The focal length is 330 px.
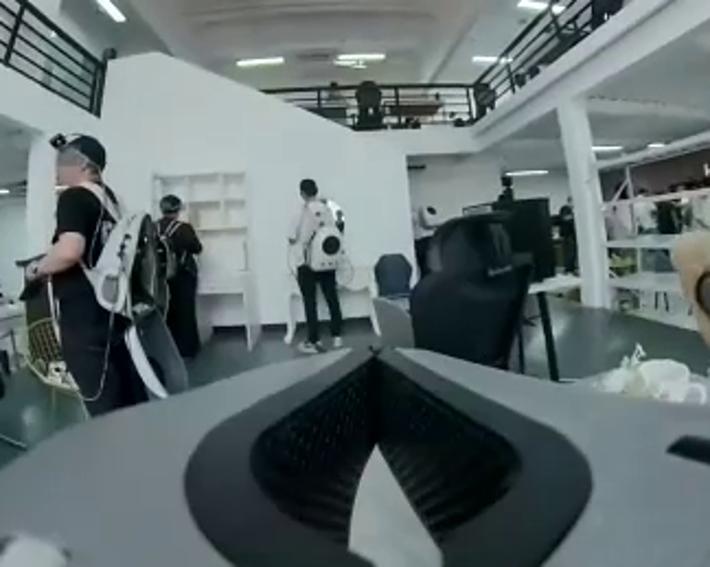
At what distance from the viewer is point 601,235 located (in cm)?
300.3

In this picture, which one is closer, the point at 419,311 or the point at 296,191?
the point at 419,311

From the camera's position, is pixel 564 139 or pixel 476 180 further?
pixel 476 180

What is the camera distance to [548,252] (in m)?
1.686

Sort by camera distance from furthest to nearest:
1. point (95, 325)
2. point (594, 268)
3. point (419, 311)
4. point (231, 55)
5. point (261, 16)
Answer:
point (231, 55), point (261, 16), point (594, 268), point (95, 325), point (419, 311)

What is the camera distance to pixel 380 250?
12.887ft

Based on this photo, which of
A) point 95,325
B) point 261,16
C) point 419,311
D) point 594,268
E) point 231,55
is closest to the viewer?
point 419,311

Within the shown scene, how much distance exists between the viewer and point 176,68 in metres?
3.211

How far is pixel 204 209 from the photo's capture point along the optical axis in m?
3.536

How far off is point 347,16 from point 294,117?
4.083 meters

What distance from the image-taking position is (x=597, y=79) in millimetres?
2420

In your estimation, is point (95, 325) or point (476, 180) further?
point (476, 180)

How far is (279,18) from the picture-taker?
533.1 cm

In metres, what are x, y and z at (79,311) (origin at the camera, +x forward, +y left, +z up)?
(1.184, 1.113, -0.179)

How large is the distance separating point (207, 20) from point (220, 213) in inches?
195.22

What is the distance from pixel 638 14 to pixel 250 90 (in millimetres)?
4138

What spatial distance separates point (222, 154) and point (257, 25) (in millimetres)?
4408

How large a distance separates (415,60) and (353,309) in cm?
670.2

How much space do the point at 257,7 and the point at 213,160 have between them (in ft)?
14.049

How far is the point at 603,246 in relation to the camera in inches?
118.68

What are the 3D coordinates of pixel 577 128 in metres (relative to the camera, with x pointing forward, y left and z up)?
(2.890, -2.472, 1.589)

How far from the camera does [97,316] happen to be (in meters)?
1.214

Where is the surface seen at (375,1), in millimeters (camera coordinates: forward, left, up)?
(5053, -358, 5637)
